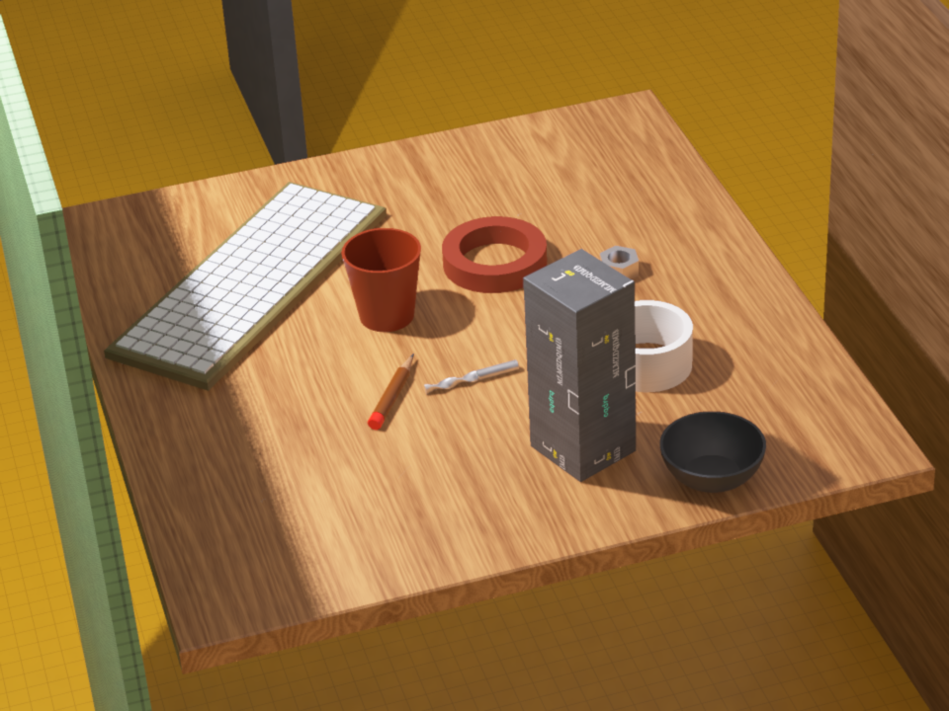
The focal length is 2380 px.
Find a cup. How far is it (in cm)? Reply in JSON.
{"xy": [384, 276], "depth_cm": 244.4}
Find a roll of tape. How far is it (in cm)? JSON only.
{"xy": [488, 235], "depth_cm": 261.6}
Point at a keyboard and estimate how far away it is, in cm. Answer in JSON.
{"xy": [244, 286], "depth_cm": 254.9}
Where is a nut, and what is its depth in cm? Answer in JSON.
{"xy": [622, 261], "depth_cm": 257.3}
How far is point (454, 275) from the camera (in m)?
2.558
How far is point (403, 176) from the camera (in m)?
2.744
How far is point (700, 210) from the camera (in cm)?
265.7
